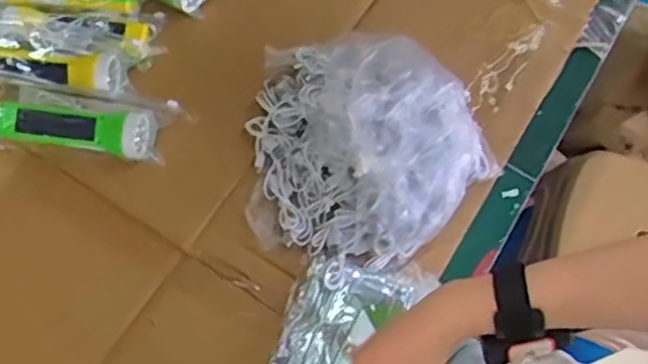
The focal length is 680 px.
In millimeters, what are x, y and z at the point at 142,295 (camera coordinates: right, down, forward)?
(-196, 123, 748)

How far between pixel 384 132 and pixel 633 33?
2.926ft

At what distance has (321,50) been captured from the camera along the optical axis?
2.653 ft

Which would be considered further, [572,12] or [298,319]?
[572,12]

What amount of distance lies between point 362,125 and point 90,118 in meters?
0.312

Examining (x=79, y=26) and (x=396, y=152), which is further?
(x=79, y=26)

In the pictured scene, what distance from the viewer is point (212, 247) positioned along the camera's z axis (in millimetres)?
774

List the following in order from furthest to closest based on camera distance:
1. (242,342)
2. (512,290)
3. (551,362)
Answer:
(242,342)
(551,362)
(512,290)

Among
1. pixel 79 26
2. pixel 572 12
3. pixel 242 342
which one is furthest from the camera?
pixel 572 12

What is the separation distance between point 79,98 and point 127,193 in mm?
130

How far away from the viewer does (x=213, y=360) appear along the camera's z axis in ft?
2.393

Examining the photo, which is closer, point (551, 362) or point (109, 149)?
point (551, 362)

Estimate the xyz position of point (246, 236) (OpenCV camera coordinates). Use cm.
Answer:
(-8.7, 6.2, 77.8)

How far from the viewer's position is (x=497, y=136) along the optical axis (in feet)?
2.774

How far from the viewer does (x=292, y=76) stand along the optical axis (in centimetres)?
82.7

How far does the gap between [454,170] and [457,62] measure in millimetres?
257

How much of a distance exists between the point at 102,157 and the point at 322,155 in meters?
0.252

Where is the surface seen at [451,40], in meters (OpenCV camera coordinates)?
(0.179, -0.198, 0.948)

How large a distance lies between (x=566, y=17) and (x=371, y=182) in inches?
16.20

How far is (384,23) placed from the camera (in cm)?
99.8

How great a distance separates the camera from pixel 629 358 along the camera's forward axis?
17.93 inches

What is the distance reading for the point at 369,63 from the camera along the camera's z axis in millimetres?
778

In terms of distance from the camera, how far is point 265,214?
2.565ft
